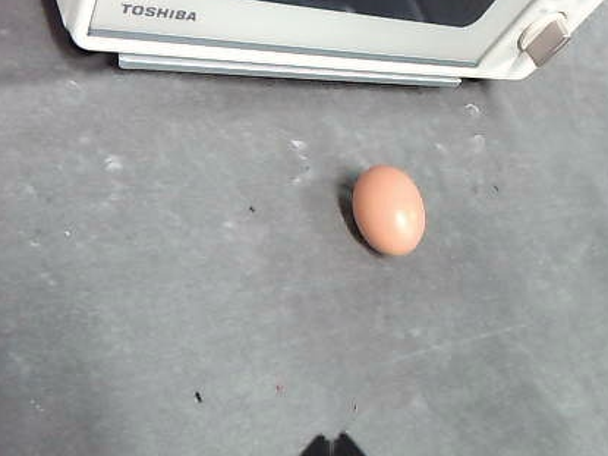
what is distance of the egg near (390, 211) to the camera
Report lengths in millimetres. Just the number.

401

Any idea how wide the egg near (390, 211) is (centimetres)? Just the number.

4.5

